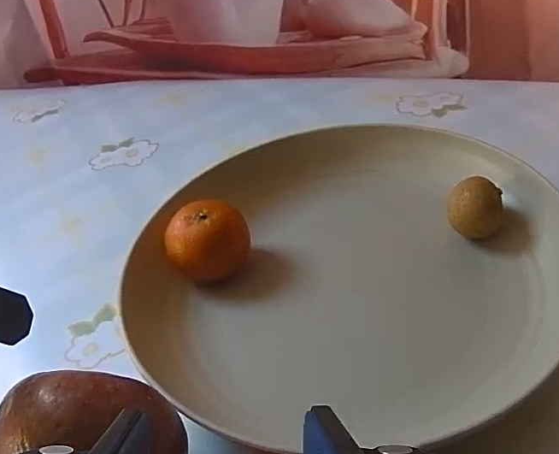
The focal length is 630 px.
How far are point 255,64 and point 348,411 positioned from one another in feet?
1.385

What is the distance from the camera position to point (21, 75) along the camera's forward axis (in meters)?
0.672

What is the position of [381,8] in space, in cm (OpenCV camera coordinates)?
(8.9, -18.7, 51.9)

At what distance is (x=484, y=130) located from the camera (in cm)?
36.6

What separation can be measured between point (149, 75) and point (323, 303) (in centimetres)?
43.9

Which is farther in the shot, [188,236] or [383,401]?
[188,236]

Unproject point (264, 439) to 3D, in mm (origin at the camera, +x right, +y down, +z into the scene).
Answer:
(-4, 70, 204)

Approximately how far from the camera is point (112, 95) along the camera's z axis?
49.4 centimetres

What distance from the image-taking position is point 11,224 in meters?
0.368

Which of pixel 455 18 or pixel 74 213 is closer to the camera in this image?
pixel 74 213

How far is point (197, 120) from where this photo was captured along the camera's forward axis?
0.429 m

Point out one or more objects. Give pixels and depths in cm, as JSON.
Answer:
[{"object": "cream plate", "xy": [530, 350], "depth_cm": 22.2}, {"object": "mandarin", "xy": [207, 239], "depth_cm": 27.5}, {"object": "large russet apple", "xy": [60, 419], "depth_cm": 16.0}, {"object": "small tan fruit", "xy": [474, 207], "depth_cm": 27.3}]

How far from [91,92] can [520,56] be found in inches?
14.54

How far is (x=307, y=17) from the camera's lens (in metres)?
0.540

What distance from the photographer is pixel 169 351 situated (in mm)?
254

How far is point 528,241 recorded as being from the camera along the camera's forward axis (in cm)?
26.5

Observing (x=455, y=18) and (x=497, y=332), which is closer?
(x=497, y=332)

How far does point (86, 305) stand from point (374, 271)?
0.137 metres
